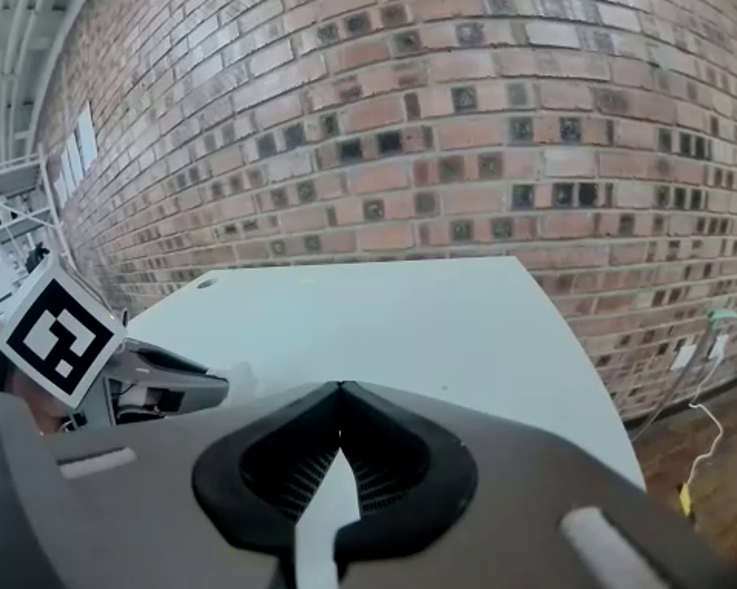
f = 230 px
Q: Please determine how far apart point <162, 304> and the table located at <415, 329> are.
1) 22.8in 2) 15.3in
A: 1
Q: In this photo, does point <535, 336> lie less than 19in from the point the shot was taken from?
1) No 2) Yes
A: 2
Q: Looking at this photo, is the table located at <415, 329> or point <384, 218> farther from where the picture was taken?
1) point <384, 218> 2) the table located at <415, 329>
A: 1
Q: What's the camera's distance to point <426, 165>?
1) 26.2in 2) 15.0in
A: 2
Q: Is it point <162, 304> or point <443, 415> that's farther from the camera?
1) point <162, 304> 2) point <443, 415>
A: 1
Q: which is deeper point <466, 255> or point <158, 383>
1) point <158, 383> 2) point <466, 255>
A: 2
Q: Taking depth into account, what's the distance between point <384, 218> and point <158, 383>?
1) 17.0in 2) 7.4in 3) 25.8in 4) 11.2in
A: 1
